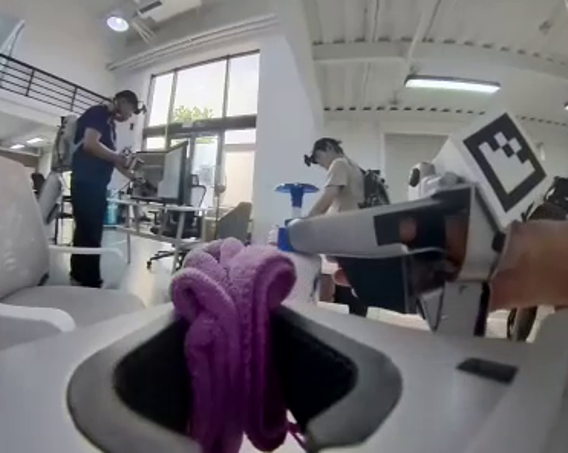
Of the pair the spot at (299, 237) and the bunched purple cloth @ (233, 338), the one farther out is the spot at (299, 237).
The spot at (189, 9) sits 339cm from the camera.
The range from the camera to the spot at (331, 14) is 165cm.
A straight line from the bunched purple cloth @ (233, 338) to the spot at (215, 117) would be 536cm long.
